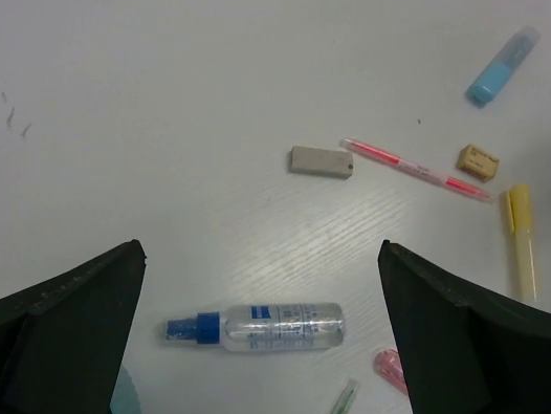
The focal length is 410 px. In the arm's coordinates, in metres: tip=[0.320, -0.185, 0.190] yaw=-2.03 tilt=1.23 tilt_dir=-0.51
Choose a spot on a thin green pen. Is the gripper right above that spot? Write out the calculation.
Thin green pen: at (340, 410)
Going straight down, the gripper lands at: (237, 305)
Gap right in the picture ≈ 0.082 m
Gap up in the picture ≈ -0.075 m
Picture right, in the arm's axes = (cos(yaw), sin(yaw)) = (cos(-2.03), sin(-2.03)) = (-0.443, -0.896)
Picture up, in the arm's axes = (-sin(yaw), cos(yaw)) = (0.896, -0.443)
Move = gap right × picture right + gap up × picture up = 0.082 × (-0.443, -0.896) + (-0.075) × (0.896, -0.443) = (-0.104, -0.040) m
Goal = tip + move = (0.320, -0.185) + (-0.104, -0.040) = (0.216, -0.225) m
Distance to move = √((-0.104)² + (-0.040)²) = 0.111 m
Lined up (within 0.02 m)? 0.111 ≥ 0.02, so no
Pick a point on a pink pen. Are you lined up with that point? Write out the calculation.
Pink pen: at (350, 144)
Going straight down, the gripper lands at: (237, 305)
Gap right in the picture ≈ 0.101 m
Gap up in the picture ≈ 0.147 m
Picture right, in the arm's axes = (cos(yaw), sin(yaw)) = (cos(-2.03), sin(-2.03)) = (-0.443, -0.896)
Picture up, in the arm's axes = (-sin(yaw), cos(yaw)) = (0.896, -0.443)
Move = gap right × picture right + gap up × picture up = 0.101 × (-0.443, -0.896) + 0.147 × (0.896, -0.443) = (0.087, -0.156) m
Goal = tip + move = (0.320, -0.185) + (0.087, -0.156) = (0.407, -0.341) m
Distance to move = √(0.087² + (-0.156)²) = 0.179 m
Lined up (within 0.02 m)? 0.179 ≥ 0.02, so no
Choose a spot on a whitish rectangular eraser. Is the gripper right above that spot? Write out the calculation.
Whitish rectangular eraser: at (314, 161)
Going straight down, the gripper lands at: (237, 305)
Gap right in the picture ≈ 0.065 m
Gap up in the picture ≈ 0.124 m
Picture right, in the arm's axes = (cos(yaw), sin(yaw)) = (cos(-2.03), sin(-2.03)) = (-0.443, -0.896)
Picture up, in the arm's axes = (-sin(yaw), cos(yaw)) = (0.896, -0.443)
Move = gap right × picture right + gap up × picture up = 0.065 × (-0.443, -0.896) + 0.124 × (0.896, -0.443) = (0.082, -0.113) m
Goal = tip + move = (0.320, -0.185) + (0.082, -0.113) = (0.402, -0.298) m
Distance to move = √(0.082² + (-0.113)²) = 0.140 m
Lined up (within 0.02 m)? 0.140 ≥ 0.02, so no
